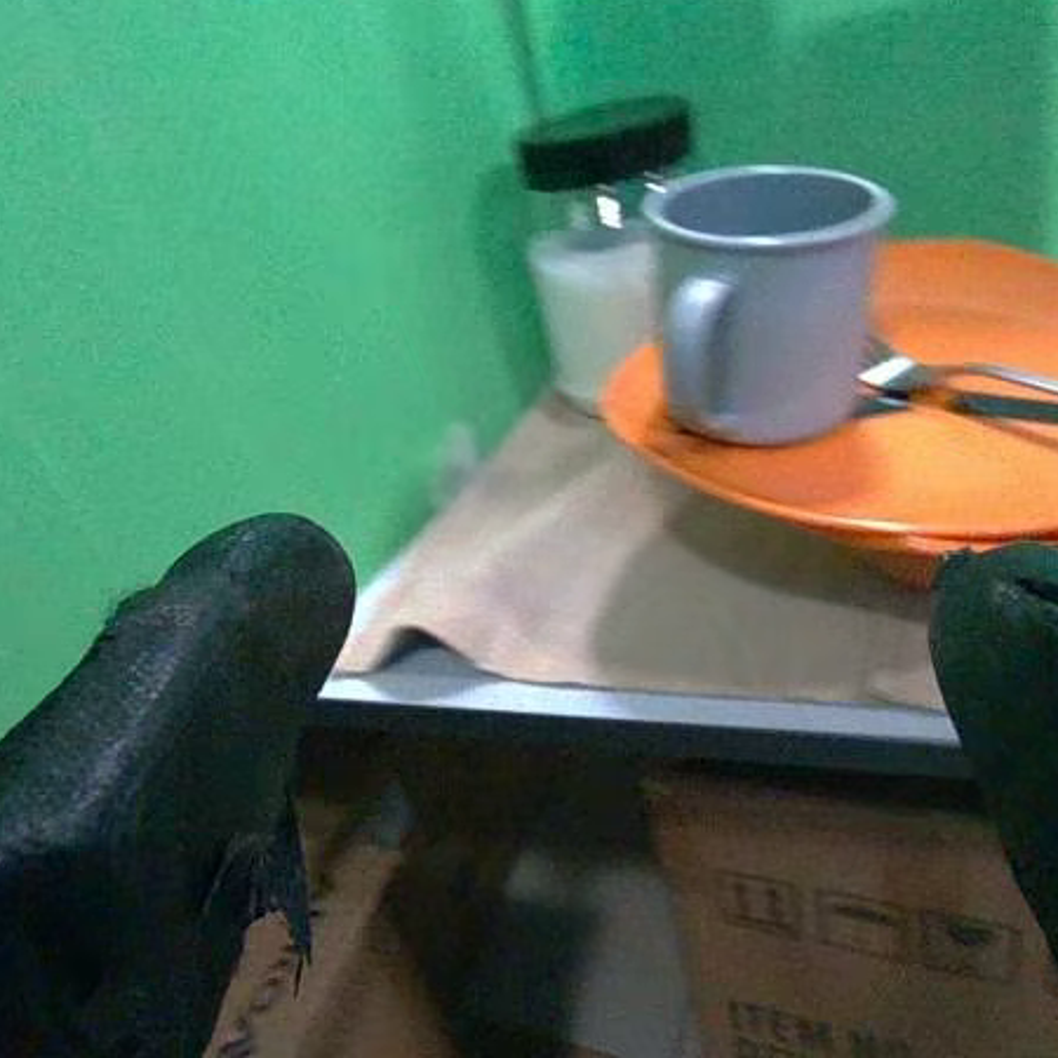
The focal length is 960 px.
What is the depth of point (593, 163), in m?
0.457
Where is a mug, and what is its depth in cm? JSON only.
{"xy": [765, 302], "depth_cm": 30.9}
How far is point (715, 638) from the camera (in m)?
0.355
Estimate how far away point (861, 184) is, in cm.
33.4
